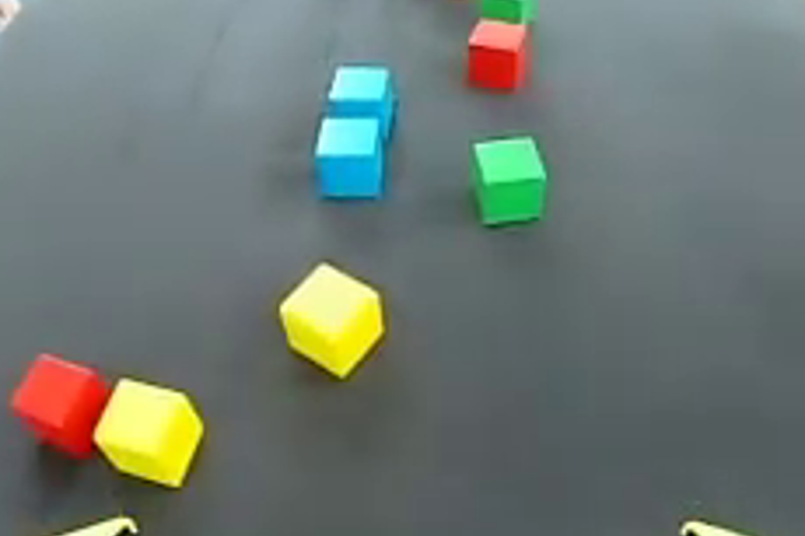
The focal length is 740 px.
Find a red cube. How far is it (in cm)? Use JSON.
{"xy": [64, 397], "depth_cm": 28.4}
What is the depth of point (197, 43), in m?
0.498
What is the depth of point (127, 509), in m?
0.277
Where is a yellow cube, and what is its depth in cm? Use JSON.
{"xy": [327, 317], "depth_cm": 30.5}
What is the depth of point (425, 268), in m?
0.354
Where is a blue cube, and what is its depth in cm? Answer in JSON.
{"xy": [351, 145], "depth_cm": 37.2}
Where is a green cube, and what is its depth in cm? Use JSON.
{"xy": [505, 162], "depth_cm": 35.9}
